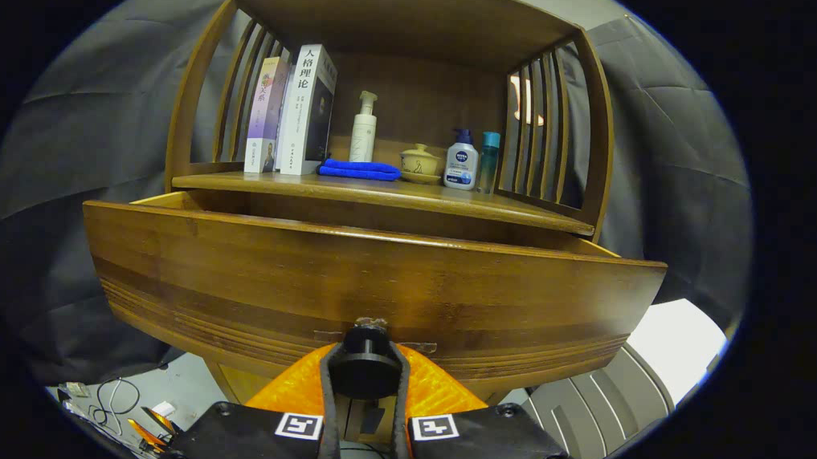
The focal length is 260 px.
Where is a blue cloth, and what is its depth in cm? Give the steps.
Pixel: (368, 170)
Edge pixels: (320, 166), (400, 173)
Size in the image = √((400 - 320)² + (173 - 166)²) = 80 px
Actual size ≈ 13.3 cm
Distance = focal length × actual size / size in the image = 260 × 13.3 / 80 = 43.2 cm
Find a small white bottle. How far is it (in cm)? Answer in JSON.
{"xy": [364, 124], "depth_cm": 44.2}
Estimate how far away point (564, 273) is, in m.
0.132
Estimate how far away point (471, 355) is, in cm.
15.1
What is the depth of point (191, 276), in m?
0.141
